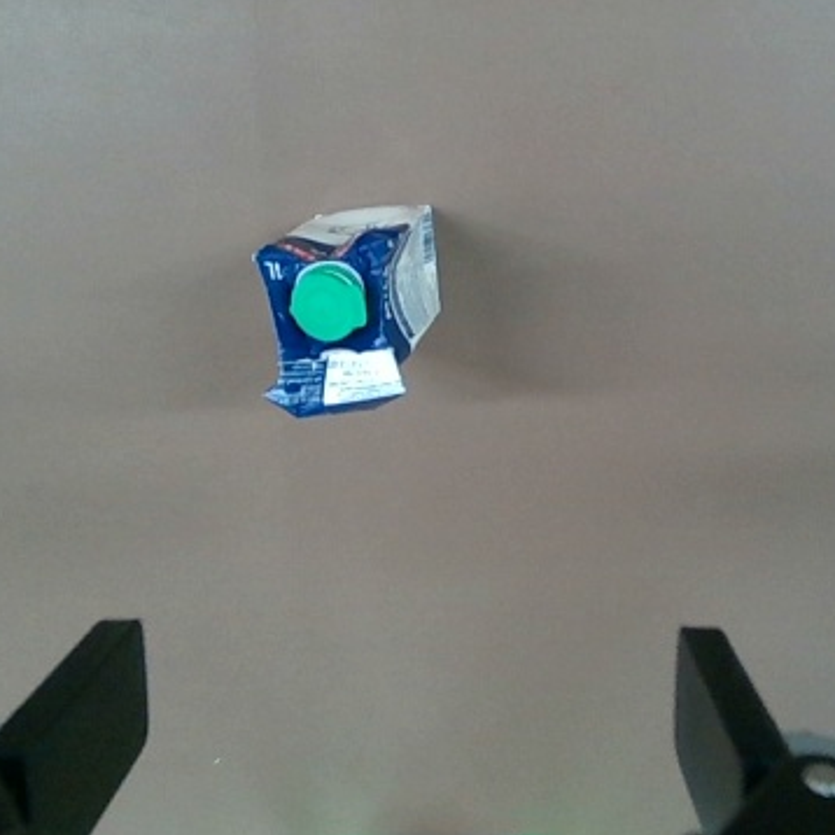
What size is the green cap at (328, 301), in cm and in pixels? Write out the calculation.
Real span ≈ 3.4 cm
Endpoints: (328, 262), (328, 341)
Span in the image = 341 − 262 = 79 px
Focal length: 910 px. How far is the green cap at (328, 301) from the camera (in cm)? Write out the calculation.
Distance = focal length × real span ÷ span in the image = 910 × 3.4 ÷ 79 = 39.2 cm
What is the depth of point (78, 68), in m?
0.563
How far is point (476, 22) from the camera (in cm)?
55.5
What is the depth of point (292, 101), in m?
0.566
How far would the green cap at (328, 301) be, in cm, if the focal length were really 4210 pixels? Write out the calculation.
Distance = focal length × real span ÷ span in the image = 4210 × 3.4 ÷ 79 = 181.2 cm
